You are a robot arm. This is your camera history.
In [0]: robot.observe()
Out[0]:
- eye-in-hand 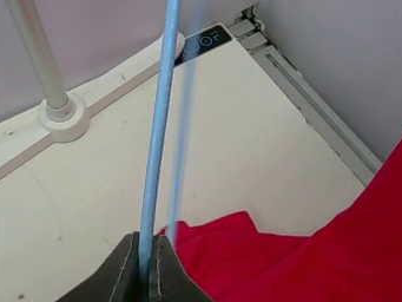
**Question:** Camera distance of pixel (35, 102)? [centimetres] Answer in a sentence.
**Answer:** From the viewpoint of this photo, pixel (35, 102) is 59 cm away.

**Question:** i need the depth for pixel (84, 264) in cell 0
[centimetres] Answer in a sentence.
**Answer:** The photo places pixel (84, 264) in cell 0 at a depth of 48 cm.

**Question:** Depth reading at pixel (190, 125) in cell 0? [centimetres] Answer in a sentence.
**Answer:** Pixel (190, 125) in cell 0 appears at a camera distance of 58 cm.

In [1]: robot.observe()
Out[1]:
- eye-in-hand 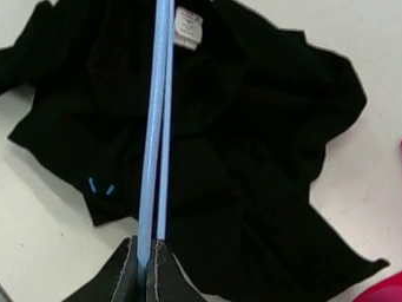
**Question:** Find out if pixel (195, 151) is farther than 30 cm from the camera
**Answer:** yes

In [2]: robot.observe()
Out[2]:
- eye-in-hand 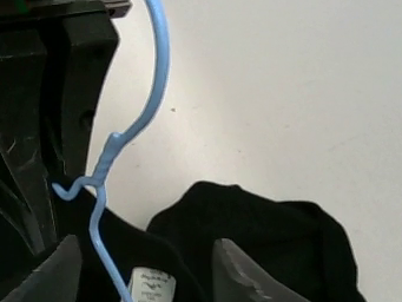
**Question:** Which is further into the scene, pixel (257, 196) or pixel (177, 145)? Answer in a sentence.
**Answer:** Of pixel (257, 196) and pixel (177, 145), the one farther from the camera is pixel (177, 145).

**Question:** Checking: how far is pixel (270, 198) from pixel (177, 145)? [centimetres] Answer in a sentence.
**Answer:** The distance separating pixel (270, 198) and pixel (177, 145) is roughly 13 cm.

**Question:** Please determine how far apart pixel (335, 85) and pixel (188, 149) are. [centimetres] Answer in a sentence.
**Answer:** Between pixel (335, 85) and pixel (188, 149), the distance is 25 cm.

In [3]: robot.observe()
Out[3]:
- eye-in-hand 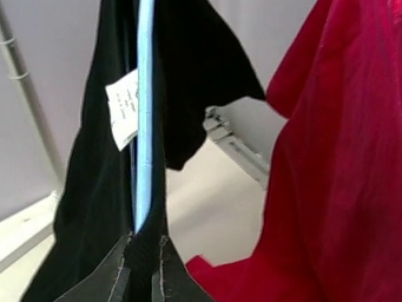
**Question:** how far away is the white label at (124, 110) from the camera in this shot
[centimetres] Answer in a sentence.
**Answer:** The camera is separated from the white label at (124, 110) by 18 cm.

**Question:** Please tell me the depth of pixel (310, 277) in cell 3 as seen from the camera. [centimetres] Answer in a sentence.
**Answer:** Seen from the camera, pixel (310, 277) in cell 3 lies at a depth of 53 cm.

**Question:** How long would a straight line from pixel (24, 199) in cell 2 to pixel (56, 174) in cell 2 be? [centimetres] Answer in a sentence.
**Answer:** Taking depth into account, pixel (24, 199) in cell 2 and pixel (56, 174) in cell 2 are 2 cm apart.

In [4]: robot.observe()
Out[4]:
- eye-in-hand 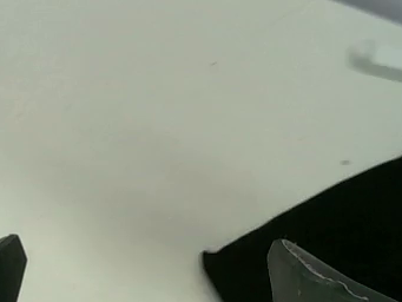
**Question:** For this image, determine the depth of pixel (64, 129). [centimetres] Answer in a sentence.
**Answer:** From the lens, pixel (64, 129) is about 57 cm away.

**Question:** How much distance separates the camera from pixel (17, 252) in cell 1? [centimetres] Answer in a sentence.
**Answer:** Relative to the camera, pixel (17, 252) in cell 1 sits at a depth of 40 cm.

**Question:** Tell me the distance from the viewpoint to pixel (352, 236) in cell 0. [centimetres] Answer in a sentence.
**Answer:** In camera coordinates, pixel (352, 236) in cell 0 has a depth of 44 cm.

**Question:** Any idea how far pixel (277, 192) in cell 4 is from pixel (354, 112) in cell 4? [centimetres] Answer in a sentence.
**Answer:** The 3D distance between pixel (277, 192) in cell 4 and pixel (354, 112) in cell 4 comes to 14 cm.

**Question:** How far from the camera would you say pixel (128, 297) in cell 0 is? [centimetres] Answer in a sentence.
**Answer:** Pixel (128, 297) in cell 0 lies at roughly 9 cm from the camera.

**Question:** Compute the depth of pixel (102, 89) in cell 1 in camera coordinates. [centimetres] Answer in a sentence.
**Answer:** The camera is separated from pixel (102, 89) in cell 1 by 39 cm.

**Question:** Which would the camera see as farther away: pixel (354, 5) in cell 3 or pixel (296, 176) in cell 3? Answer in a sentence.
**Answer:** Of pixel (354, 5) in cell 3 and pixel (296, 176) in cell 3, the one with the larger depth is pixel (296, 176) in cell 3.

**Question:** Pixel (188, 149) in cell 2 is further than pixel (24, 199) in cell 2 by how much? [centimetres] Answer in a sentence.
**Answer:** Pixel (188, 149) in cell 2 is farther from the camera than pixel (24, 199) in cell 2 by 38 cm.

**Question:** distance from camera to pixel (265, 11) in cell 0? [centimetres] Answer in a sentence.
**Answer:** The distance from the camera to pixel (265, 11) in cell 0 is 69 cm.

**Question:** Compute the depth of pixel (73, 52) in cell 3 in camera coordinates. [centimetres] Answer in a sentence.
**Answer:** Measured from the camera, pixel (73, 52) in cell 3 is 62 cm away.

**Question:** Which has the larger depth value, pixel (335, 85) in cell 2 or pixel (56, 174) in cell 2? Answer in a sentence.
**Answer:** Of pixel (335, 85) in cell 2 and pixel (56, 174) in cell 2, the camera is farther from pixel (335, 85) in cell 2.

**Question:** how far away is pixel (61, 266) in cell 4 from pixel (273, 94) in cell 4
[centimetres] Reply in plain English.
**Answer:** Straight-line distance, pixel (273, 94) in cell 4 to pixel (61, 266) in cell 4: 33 cm.

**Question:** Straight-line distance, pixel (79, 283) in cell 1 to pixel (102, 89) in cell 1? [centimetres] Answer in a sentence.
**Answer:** The 3D distance between pixel (79, 283) in cell 1 and pixel (102, 89) in cell 1 comes to 17 cm.

